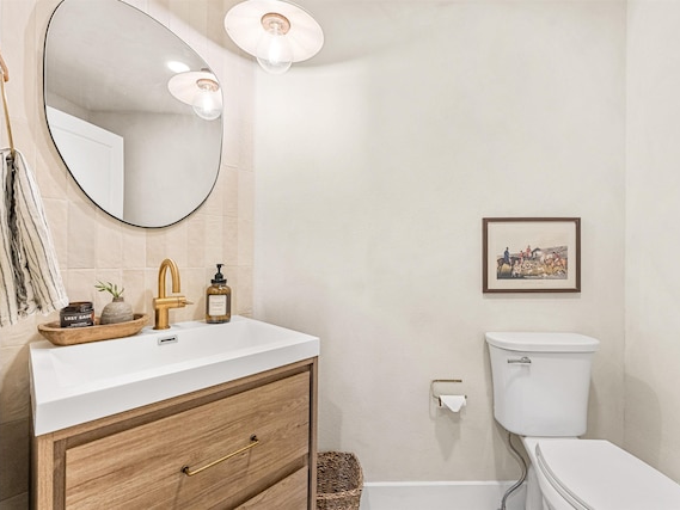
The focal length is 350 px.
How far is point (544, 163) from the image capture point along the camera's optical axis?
5.24 ft

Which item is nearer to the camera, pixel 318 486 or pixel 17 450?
pixel 17 450

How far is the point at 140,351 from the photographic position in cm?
119

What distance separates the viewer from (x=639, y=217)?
151 cm

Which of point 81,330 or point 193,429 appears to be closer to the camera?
point 193,429

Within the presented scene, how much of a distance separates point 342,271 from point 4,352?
116 centimetres

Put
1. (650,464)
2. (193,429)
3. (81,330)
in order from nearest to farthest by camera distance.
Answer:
(193,429) < (81,330) < (650,464)

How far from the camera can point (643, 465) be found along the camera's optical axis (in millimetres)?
1142

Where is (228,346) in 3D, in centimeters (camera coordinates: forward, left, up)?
(139, 43, -36)

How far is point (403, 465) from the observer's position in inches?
64.0

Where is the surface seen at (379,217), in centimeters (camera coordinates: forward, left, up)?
(164, -19, 17)

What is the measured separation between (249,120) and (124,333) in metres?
1.05

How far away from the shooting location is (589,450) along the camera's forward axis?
123 centimetres

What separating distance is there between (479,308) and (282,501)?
110 cm

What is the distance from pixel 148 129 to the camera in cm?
135

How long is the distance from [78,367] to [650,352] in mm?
2096

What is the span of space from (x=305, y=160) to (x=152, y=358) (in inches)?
40.1

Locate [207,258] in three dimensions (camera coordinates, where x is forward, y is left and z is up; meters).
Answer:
(1.53, 0.56, -0.01)

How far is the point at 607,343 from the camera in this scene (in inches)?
62.6

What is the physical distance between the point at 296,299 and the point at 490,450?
113 cm

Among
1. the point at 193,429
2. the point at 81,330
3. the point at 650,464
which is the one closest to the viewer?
the point at 193,429

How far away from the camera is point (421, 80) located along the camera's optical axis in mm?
1627

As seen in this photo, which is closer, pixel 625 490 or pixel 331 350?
pixel 625 490
